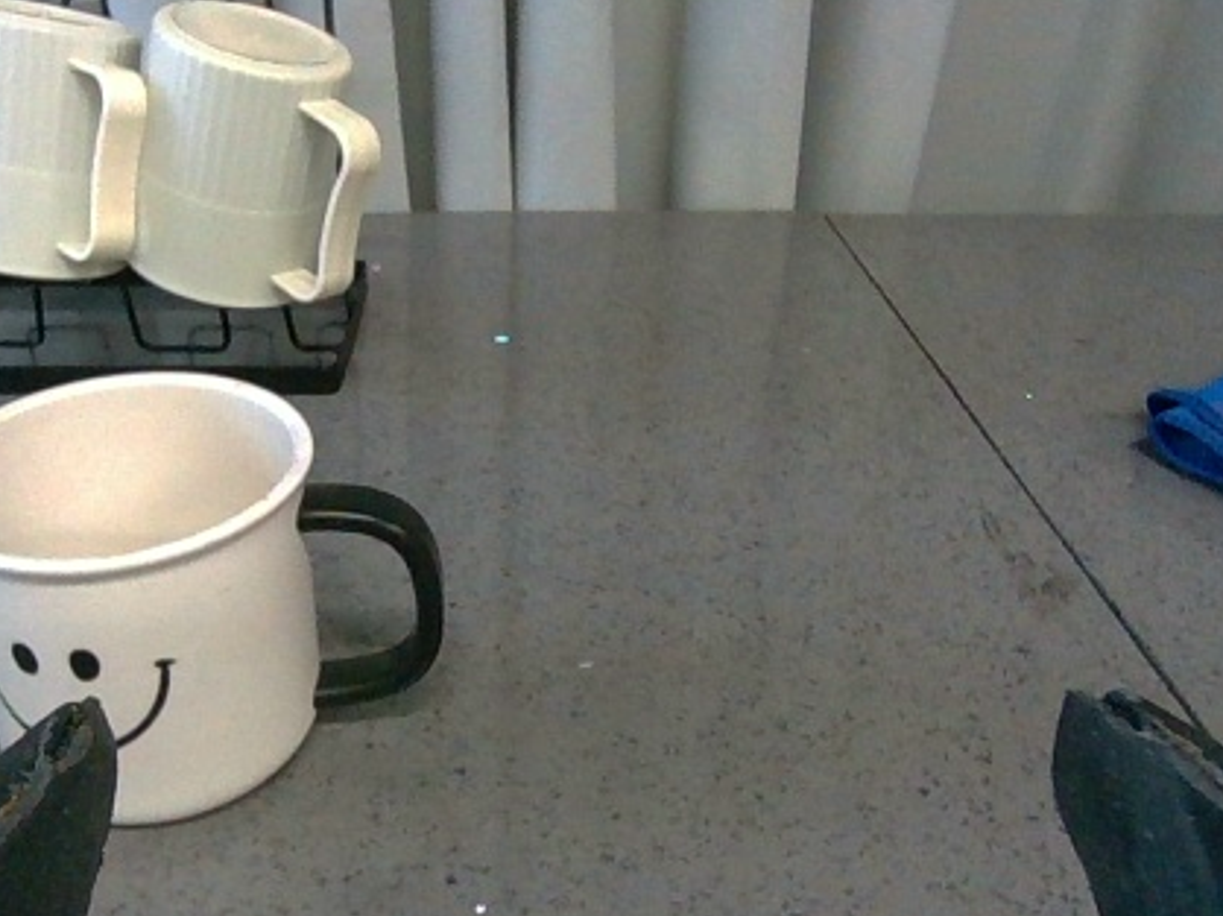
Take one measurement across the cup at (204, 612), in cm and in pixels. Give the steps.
Actual size ≈ 11.6 cm
Edge pixels: (116, 375), (266, 776)
Size in pixels = √((266 − 116)² + (776 − 375)²) = 428 px
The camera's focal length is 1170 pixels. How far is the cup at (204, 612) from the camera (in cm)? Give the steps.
Depth = focal length × actual size / size in pixels = 1170 × 11.6 / 428 = 31.7 cm
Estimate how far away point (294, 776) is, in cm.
31.0
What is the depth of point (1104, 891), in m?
0.093
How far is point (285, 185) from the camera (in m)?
0.434
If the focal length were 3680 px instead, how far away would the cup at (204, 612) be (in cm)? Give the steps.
Depth = focal length × actual size / size in pixels = 3680 × 11.6 / 428 = 99.7 cm
